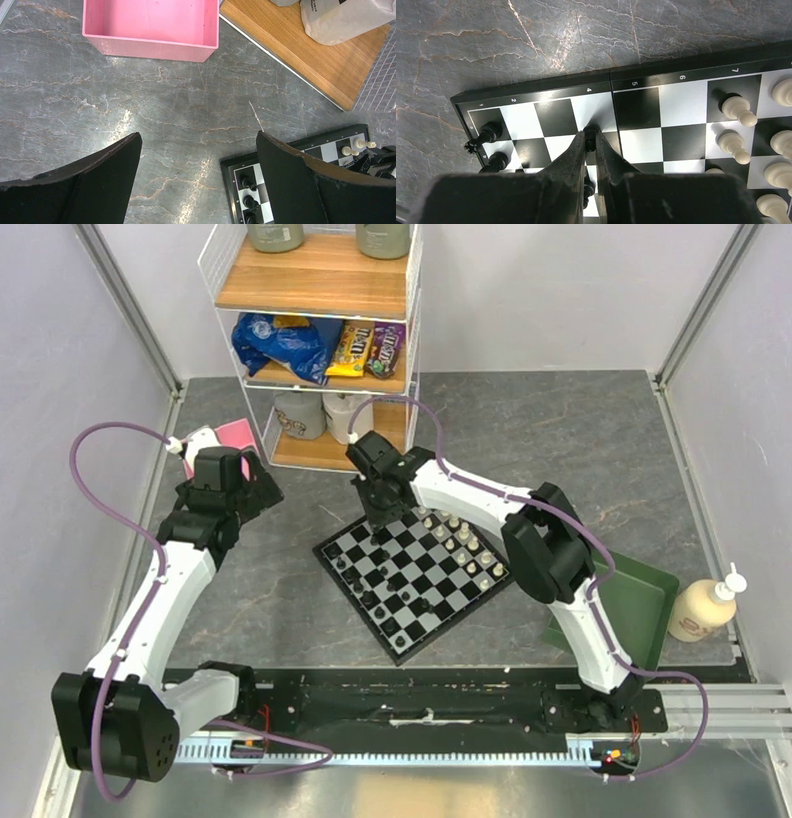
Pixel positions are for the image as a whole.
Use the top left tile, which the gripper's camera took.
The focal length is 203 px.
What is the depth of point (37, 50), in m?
0.264
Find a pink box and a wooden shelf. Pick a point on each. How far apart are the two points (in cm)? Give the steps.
Pink box: at (149, 23), depth ≈ 29.6 cm
Wooden shelf: at (299, 52), depth ≈ 33.8 cm
Offset in the image plane ≈ 24.4 cm
Depth offset = 33.8 - 29.6 = 4.2 cm
Total distance = sqrt(offset in the image plane^2 + depth offset^2) = sqrt(24.4^2 + 4.2^2) = 24.8 cm
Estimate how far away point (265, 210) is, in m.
0.316
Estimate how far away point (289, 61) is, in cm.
33.6
